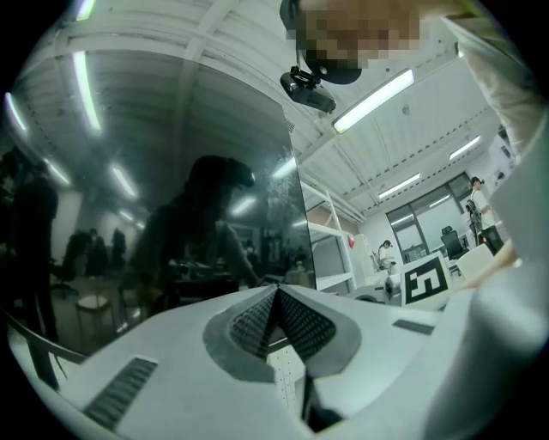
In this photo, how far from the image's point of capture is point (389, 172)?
2.289 metres

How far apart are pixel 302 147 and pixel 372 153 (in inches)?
55.00

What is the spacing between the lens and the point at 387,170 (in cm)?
230.1

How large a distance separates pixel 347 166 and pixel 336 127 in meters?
1.264

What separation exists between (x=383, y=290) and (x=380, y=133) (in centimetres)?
259.8

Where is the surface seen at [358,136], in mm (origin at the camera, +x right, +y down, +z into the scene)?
(1321, -1364, 1629)

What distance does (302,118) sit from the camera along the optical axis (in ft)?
4.650

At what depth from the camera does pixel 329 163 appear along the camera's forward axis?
2.134m

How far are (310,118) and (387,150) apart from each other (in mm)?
1715

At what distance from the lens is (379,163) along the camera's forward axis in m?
2.141

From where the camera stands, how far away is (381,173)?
2.394 meters

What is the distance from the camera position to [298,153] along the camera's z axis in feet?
6.408

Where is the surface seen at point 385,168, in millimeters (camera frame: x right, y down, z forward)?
(2458, -1201, 2241)

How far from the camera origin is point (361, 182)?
266.6 cm

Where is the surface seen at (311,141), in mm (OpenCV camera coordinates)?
(565, -1235, 1758)

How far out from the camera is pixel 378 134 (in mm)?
1548
